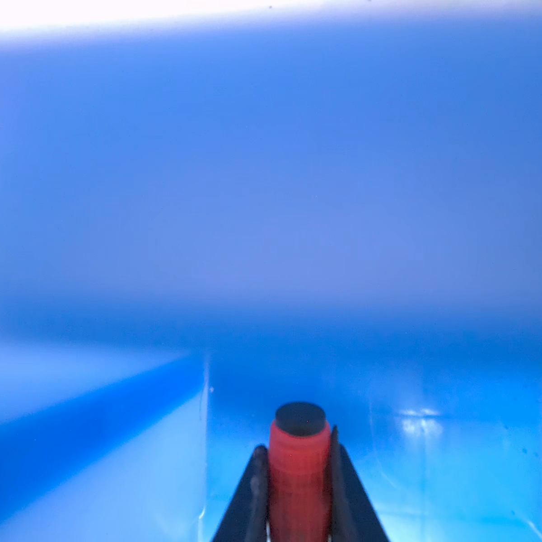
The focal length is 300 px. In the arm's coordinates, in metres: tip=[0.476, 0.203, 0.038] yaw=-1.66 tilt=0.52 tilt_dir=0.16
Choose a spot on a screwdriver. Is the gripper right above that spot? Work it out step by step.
Screwdriver: pixel (299, 468)
Spot straight below the gripper: (296, 457)
Offset right in the image ≈ 0.004 m
Offset up in the image ≈ 0.005 m, ignoring height (the point only appears below the landing spot because of the viewpoint)
Image right, in the arm's axes = (cos(yaw), sin(yaw)) = (cos(-1.66), sin(-1.66)) = (-0.089, -0.996)
Image up, in the arm's axes = (-sin(yaw), cos(yaw)) = (0.996, -0.089)
Move = offset right * image right + offset up * image up = 0.004 * (-0.089, -0.996) + 0.005 * (0.996, -0.089) = (0.005, -0.004) m
New position = tip + move = (0.476, 0.203) + (0.005, -0.004) = (0.481, 0.199) m
Length of the move = sqrt(0.005^2 + (-0.004)^2) = 0.006 m
Lined up (within 0.02 m)? 0.006 < 0.02, so yes
